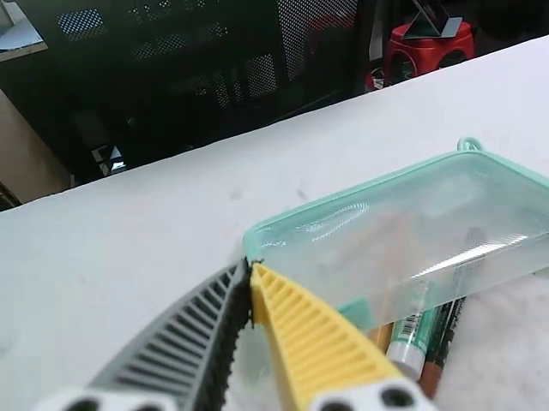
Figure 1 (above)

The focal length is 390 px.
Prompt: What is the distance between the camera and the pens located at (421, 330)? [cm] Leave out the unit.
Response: 22.3

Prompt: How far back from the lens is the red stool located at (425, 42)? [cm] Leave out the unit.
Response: 158.7

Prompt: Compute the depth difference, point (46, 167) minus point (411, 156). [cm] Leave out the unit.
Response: 75.4

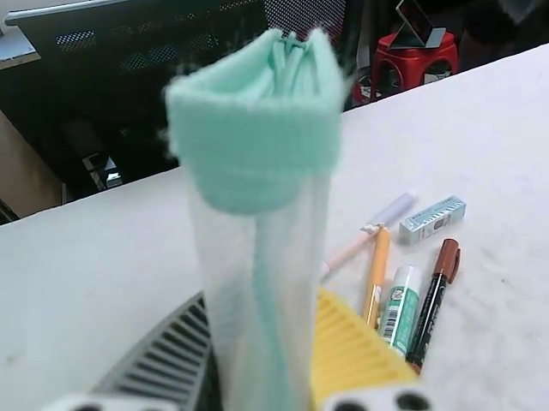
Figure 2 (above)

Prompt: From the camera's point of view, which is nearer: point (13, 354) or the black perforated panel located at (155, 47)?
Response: point (13, 354)

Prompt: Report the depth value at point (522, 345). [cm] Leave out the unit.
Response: 23.9

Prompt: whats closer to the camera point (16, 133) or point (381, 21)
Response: point (16, 133)

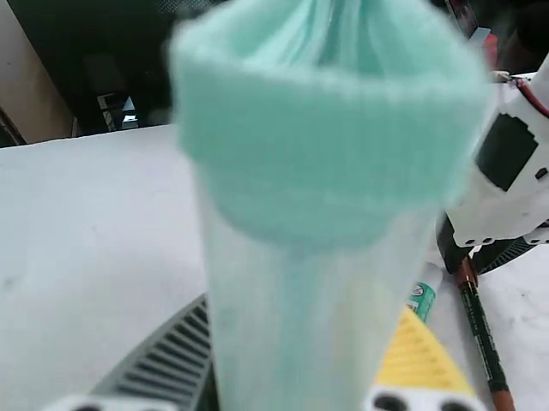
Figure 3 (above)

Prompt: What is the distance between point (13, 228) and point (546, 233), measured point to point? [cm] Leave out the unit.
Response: 40.3

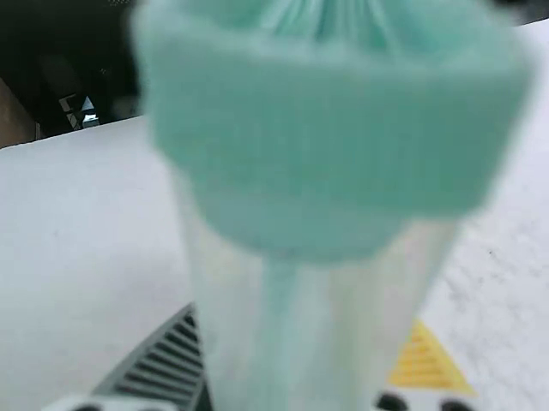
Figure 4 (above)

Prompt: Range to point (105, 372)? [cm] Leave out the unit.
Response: 23.1

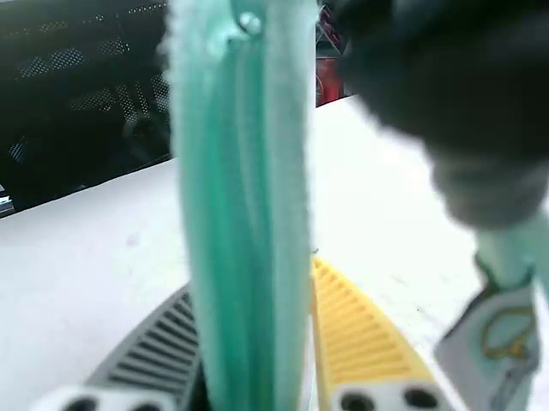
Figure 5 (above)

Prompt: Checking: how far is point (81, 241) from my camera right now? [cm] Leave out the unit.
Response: 39.4

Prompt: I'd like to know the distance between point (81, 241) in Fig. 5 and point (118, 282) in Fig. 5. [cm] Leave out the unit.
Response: 8.5

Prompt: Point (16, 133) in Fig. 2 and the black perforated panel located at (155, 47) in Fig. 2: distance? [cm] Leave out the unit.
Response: 82.3

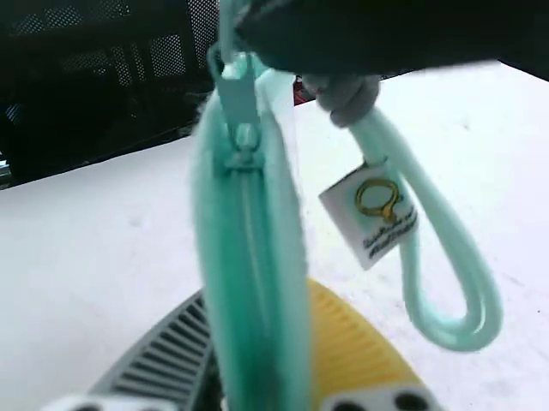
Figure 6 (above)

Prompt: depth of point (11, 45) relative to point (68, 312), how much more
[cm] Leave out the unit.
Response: 12.9

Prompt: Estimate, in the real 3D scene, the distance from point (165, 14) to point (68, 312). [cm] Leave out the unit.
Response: 38.2

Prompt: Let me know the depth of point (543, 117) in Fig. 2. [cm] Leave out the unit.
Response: 41.6

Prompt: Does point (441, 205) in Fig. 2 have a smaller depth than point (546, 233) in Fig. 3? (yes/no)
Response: No

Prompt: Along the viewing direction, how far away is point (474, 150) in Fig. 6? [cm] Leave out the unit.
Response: 44.2

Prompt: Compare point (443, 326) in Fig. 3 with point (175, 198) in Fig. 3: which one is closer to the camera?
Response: point (443, 326) in Fig. 3

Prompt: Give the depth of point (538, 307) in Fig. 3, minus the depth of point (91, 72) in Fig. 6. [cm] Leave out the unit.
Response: -24.6

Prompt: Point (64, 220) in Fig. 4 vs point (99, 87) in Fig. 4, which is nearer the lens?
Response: point (64, 220) in Fig. 4

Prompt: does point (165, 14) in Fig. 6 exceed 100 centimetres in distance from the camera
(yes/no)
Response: No

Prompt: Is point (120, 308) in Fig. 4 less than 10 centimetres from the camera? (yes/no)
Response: No

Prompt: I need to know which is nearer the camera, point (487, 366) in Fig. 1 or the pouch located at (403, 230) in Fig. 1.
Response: point (487, 366) in Fig. 1

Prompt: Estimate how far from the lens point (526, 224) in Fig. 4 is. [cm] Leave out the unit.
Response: 28.5

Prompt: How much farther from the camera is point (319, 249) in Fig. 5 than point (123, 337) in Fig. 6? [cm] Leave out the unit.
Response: 5.5

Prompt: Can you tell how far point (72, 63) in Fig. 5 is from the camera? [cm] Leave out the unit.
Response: 44.5

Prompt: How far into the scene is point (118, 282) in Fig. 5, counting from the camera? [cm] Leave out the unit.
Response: 34.1

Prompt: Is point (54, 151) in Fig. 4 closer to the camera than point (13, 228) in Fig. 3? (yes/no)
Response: No

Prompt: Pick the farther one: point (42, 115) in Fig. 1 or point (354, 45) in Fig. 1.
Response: point (42, 115) in Fig. 1

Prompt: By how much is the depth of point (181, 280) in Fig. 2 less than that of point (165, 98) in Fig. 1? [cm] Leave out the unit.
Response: 22.0

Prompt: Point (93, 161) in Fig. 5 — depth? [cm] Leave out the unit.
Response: 54.6

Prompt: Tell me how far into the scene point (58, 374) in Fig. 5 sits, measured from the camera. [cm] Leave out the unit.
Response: 27.4

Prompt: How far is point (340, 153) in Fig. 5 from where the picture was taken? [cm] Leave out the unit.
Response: 46.8

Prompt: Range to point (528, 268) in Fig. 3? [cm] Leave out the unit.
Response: 28.4

